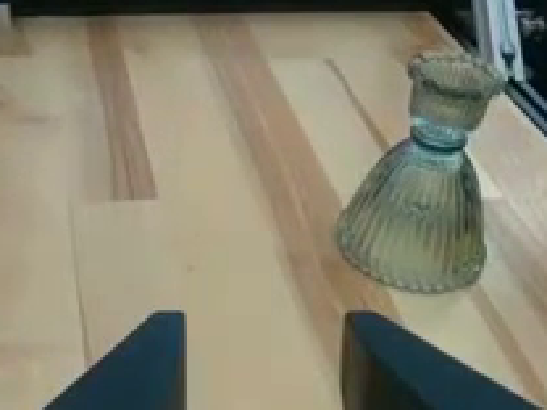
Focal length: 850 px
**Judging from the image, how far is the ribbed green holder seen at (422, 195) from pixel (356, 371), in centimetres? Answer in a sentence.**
Measured in 3D, the distance from the ribbed green holder seen at (422, 195) to pixel (356, 371) is 28.8 centimetres.

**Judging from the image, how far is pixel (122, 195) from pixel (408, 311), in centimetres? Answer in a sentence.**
Measured in 3D, the distance from pixel (122, 195) to pixel (408, 311) is 14.8 centimetres.

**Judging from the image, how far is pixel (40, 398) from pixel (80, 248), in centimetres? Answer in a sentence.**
Measured in 3D, the distance from pixel (40, 398) to pixel (80, 248) is 8.9 centimetres.

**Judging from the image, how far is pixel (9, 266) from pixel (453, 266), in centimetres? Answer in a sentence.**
Measured in 3D, the distance from pixel (9, 266) to pixel (453, 266) is 19.6 centimetres.

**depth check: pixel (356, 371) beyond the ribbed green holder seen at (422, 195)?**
Nope.

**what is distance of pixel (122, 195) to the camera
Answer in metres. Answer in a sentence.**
Measured from the camera, pixel (122, 195) is 0.417 metres away.

